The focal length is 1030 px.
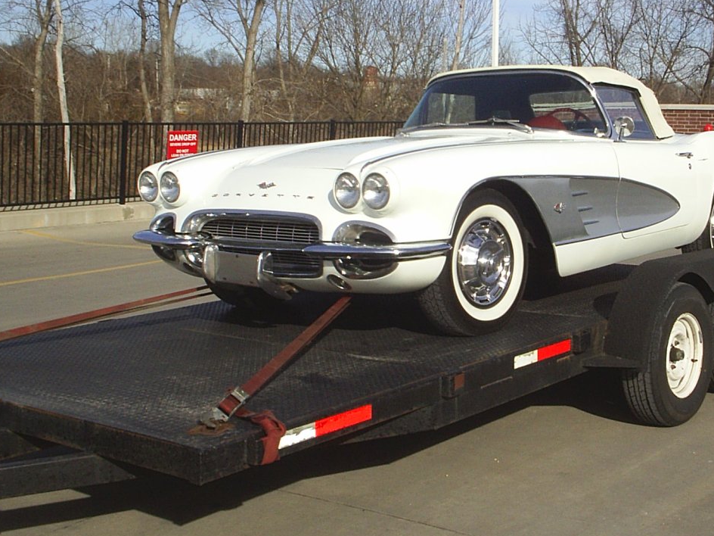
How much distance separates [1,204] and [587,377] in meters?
11.9

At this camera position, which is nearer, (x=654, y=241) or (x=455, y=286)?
(x=455, y=286)

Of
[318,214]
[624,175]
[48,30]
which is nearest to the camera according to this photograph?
[318,214]

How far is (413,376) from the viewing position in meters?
4.35

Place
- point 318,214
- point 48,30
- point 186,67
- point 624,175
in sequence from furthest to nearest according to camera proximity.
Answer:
point 186,67 → point 48,30 → point 624,175 → point 318,214

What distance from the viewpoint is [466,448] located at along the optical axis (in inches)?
215

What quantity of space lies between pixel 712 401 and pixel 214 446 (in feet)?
12.1

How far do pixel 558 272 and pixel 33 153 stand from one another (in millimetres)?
13215

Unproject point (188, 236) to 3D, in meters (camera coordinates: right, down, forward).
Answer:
(-0.85, -0.16, 5.38)

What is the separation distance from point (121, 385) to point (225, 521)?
2.50 ft

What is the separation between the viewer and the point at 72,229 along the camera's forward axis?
16.1 metres

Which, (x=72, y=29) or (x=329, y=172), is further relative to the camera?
(x=72, y=29)

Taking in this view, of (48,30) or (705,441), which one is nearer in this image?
(705,441)

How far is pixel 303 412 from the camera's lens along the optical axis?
3.90 m

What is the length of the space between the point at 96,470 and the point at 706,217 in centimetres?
490

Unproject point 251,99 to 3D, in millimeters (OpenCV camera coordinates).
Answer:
(-2675, -4293, 26538)

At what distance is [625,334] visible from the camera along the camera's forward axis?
5.26 meters

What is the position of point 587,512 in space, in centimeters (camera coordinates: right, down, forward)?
(101, 107, 451)

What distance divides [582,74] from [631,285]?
1734 millimetres

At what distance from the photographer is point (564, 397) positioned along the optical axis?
6.35m

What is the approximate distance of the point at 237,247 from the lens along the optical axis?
519 cm

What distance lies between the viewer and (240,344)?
17.2 ft

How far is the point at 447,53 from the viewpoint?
30820 mm
